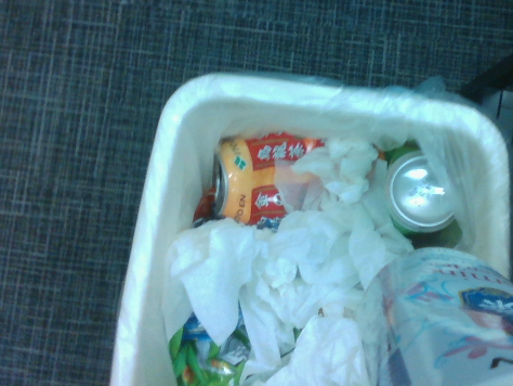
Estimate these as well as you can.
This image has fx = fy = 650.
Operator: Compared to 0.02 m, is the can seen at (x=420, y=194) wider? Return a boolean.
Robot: True
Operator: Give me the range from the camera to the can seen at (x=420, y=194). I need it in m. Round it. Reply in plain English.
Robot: I'd estimate 0.43 m.
